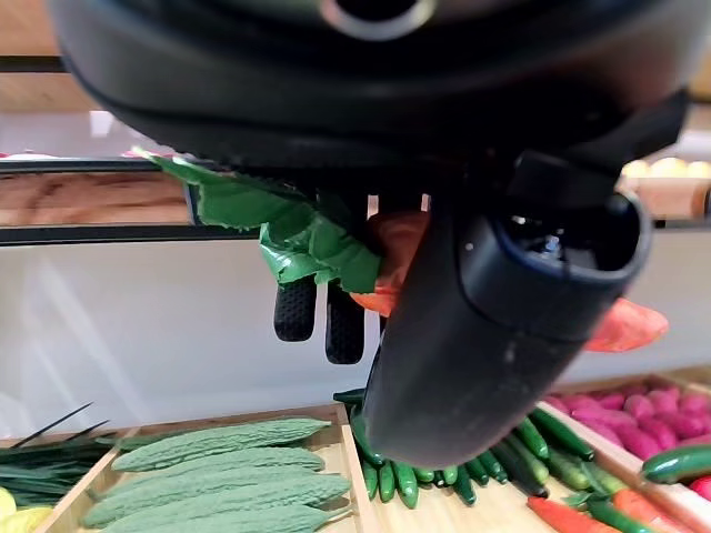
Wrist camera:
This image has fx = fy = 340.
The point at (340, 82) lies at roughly 0.042 m from the camera.
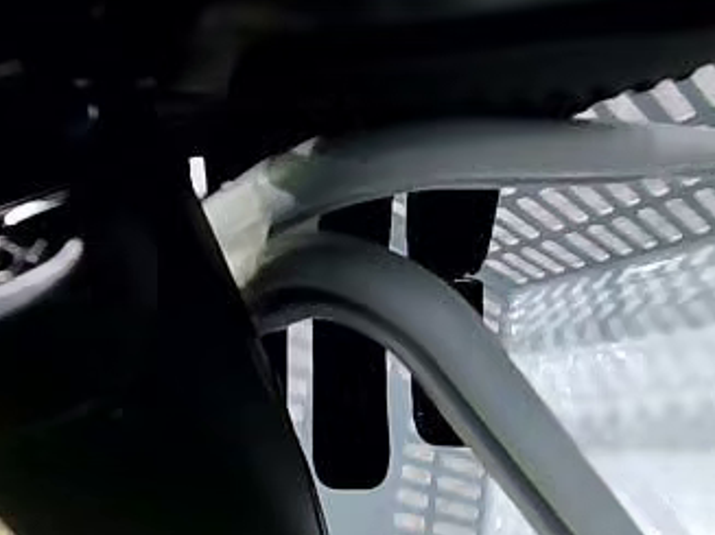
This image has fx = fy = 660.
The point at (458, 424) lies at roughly 0.080 m from the camera.
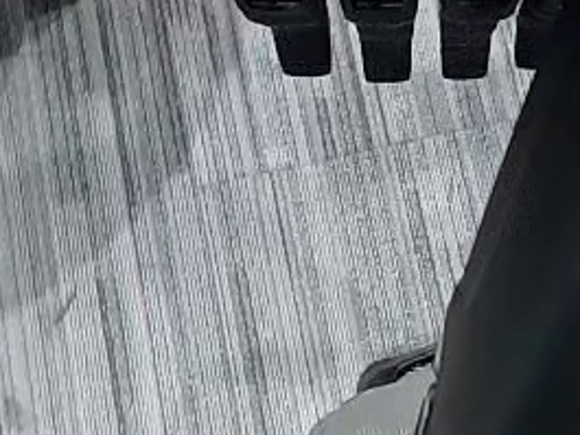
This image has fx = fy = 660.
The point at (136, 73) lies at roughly 0.684 m from the camera.
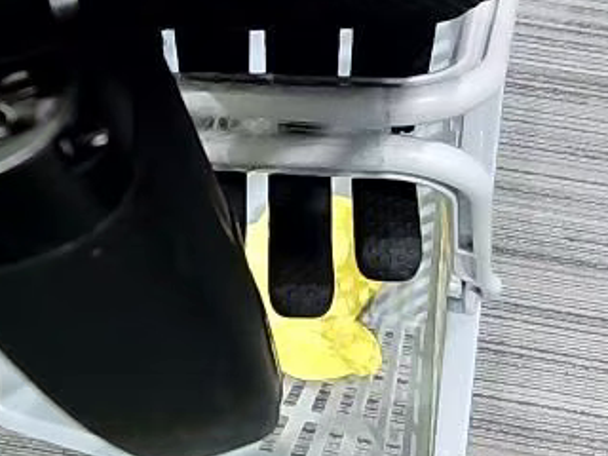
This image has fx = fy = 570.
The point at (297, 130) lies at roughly 0.103 m from the camera.
